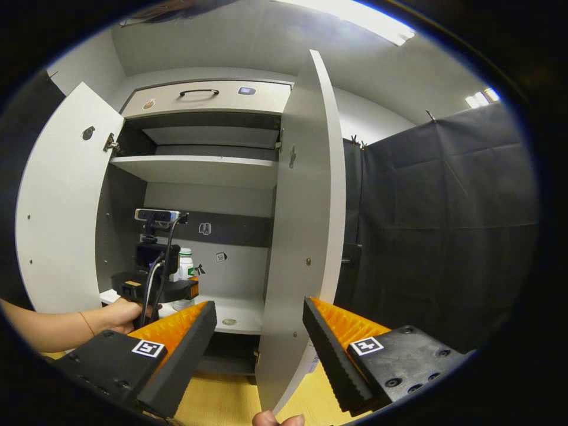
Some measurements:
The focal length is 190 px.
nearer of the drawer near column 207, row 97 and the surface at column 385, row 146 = The drawer near column 207, row 97
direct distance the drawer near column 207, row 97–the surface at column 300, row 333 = 60.6cm
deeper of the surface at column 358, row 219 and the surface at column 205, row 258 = The surface at column 358, row 219
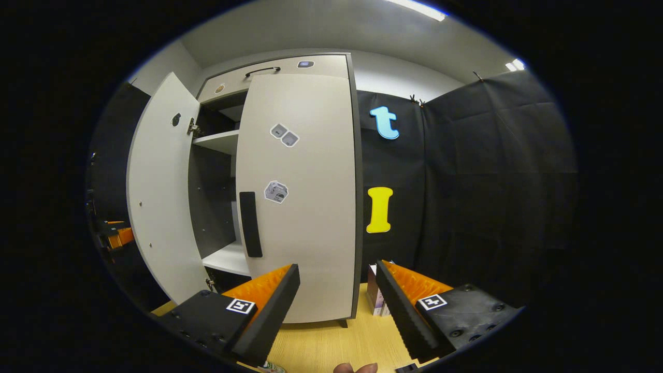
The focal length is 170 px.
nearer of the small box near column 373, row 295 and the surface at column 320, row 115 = The surface at column 320, row 115
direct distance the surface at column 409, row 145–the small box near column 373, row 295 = 111.0cm
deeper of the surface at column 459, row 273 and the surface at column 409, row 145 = The surface at column 409, row 145
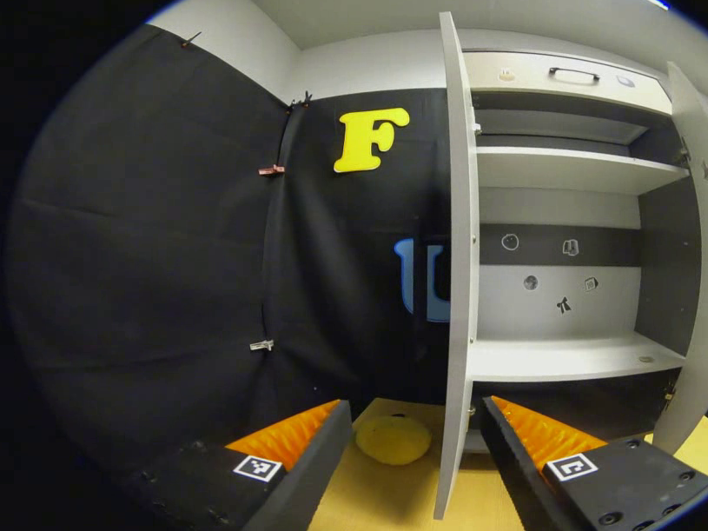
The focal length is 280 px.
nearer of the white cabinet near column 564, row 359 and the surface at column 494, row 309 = The white cabinet near column 564, row 359
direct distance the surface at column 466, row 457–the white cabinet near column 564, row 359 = 38.2cm
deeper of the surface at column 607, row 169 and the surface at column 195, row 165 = The surface at column 195, row 165
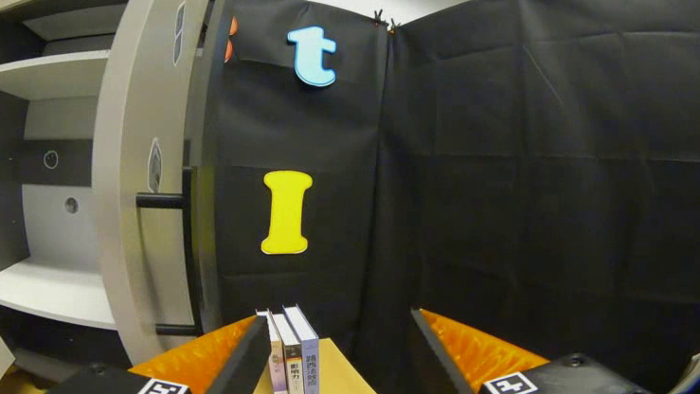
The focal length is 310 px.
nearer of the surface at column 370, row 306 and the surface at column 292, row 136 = The surface at column 292, row 136
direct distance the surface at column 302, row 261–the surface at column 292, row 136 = 54.8cm
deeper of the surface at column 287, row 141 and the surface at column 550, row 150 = The surface at column 287, row 141
